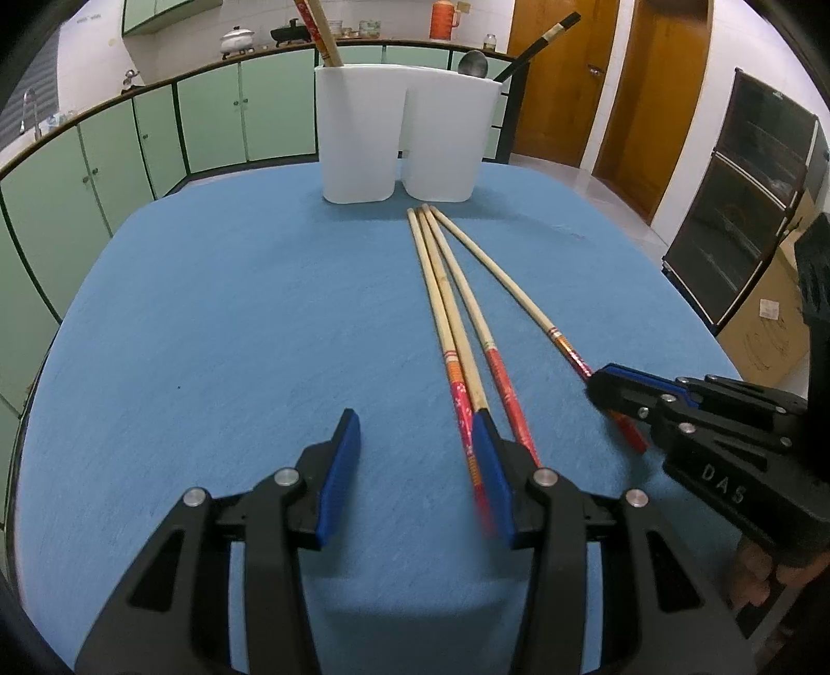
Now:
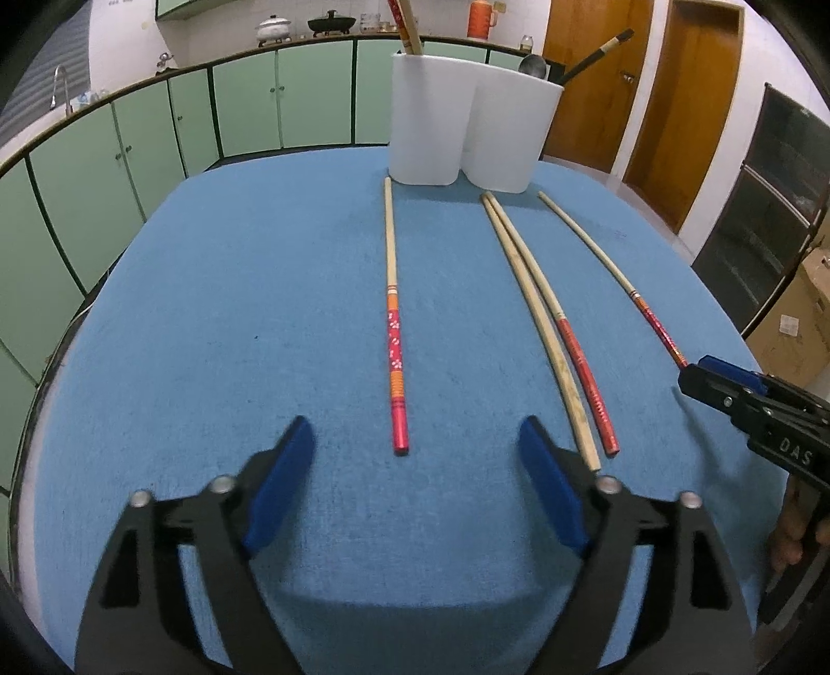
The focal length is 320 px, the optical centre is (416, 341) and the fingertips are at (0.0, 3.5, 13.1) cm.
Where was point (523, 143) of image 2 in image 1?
[462, 147]
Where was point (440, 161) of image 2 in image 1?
[372, 175]
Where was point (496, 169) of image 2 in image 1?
[436, 177]
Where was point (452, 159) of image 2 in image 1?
[386, 171]
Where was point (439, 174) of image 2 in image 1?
[373, 189]
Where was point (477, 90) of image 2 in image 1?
[408, 95]
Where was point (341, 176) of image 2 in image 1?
[276, 198]
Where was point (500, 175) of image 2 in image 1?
[441, 184]
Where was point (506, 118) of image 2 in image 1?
[441, 122]
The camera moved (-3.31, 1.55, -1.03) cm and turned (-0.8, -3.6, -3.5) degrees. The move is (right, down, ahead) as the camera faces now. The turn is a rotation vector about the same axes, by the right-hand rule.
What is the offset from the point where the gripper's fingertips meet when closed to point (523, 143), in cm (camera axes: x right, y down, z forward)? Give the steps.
Match in image 1: (462, 147)
Lens distortion: too large to triangulate
Depth: about 23.7 cm
Right of the camera: about 9.7 cm
Down from the camera: about -18.0 cm
Offset = (right, down, depth) - fingertips = (9.7, -18.0, 23.7) - (0.0, 3.5, 13.1) = (9.7, -21.5, 10.6) cm
Would closing now pinch that exact spot? no
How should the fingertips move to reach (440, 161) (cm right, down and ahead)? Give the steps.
Match in image 1: (372, 175)
Lens distortion: too large to triangulate
Depth: about 25.2 cm
Right of the camera: about 2.1 cm
Down from the camera: about -16.0 cm
Offset = (right, down, depth) - fingertips = (2.1, -16.0, 25.2) - (0.0, 3.5, 13.1) = (2.1, -19.5, 12.1) cm
Would closing now pinch that exact spot? no
